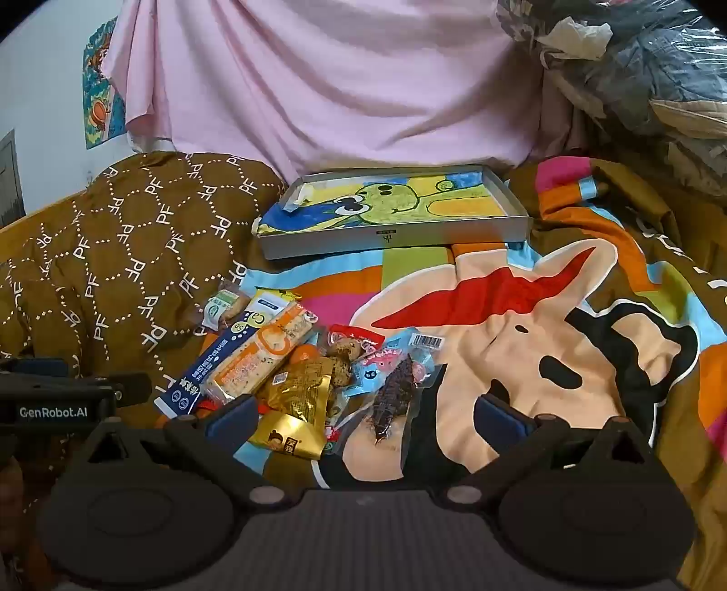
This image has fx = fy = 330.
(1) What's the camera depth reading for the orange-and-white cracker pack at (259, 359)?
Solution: Close to 10.9 inches.
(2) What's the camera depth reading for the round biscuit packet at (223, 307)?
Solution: Close to 14.0 inches.
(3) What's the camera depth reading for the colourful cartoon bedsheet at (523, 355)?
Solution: Close to 10.5 inches.
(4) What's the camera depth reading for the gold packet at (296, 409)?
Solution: Close to 9.9 inches.
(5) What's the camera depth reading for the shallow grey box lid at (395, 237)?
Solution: Close to 15.7 inches.
